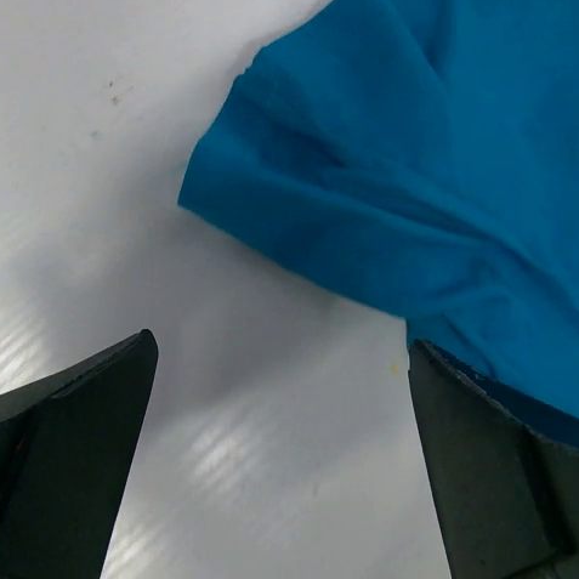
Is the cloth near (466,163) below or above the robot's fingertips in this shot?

above

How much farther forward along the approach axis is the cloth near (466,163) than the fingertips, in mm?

88 mm

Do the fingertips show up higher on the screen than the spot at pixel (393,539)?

yes

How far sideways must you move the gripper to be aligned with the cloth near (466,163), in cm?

right: 8 cm

